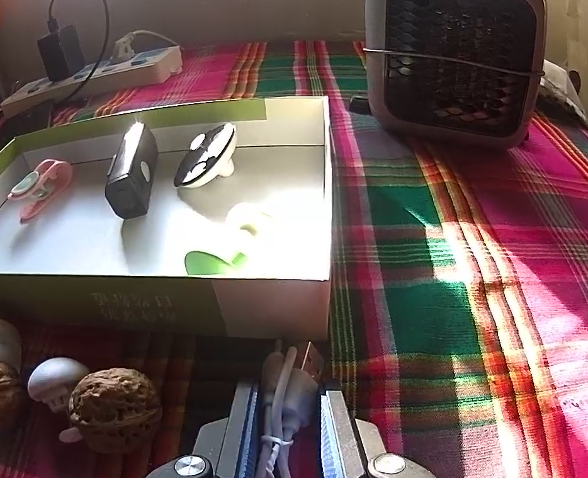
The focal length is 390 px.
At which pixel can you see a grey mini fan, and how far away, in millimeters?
(456,59), 207 millimeters

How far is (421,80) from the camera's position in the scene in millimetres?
224

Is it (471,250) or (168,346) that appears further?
(471,250)

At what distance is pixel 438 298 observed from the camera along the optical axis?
0.509ft

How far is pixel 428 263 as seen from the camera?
0.171 m

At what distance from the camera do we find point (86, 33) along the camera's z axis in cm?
48.6

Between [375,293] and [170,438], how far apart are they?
0.326ft

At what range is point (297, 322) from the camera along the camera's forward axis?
0.134 meters

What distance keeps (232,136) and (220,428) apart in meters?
0.165

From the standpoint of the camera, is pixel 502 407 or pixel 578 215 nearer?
pixel 502 407

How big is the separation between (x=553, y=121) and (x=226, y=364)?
1.218 ft

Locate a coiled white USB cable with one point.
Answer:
(279, 438)

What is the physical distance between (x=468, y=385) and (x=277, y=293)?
7.9 cm

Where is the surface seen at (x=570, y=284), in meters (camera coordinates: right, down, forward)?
(0.139, 0.017, 0.158)

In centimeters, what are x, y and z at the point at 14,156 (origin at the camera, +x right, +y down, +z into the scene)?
(-21.8, -7.4, 24.3)

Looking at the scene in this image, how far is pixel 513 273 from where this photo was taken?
0.536 feet

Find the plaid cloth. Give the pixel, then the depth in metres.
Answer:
[538,281], 0.160 metres

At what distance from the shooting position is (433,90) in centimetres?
22.5

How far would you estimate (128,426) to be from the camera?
0.101m
